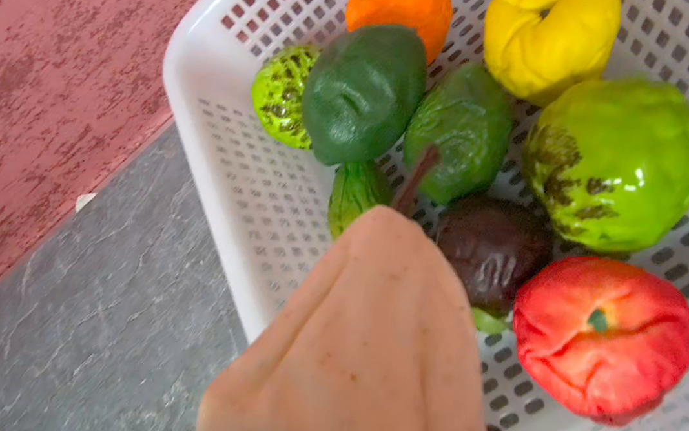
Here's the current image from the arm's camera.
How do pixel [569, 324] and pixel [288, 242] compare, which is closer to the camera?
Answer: Pixel [569, 324].
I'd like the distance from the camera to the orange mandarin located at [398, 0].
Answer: Roughly 0.275 meters.
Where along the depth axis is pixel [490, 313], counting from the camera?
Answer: Roughly 0.217 meters.
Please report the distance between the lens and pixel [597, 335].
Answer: Roughly 0.176 meters.
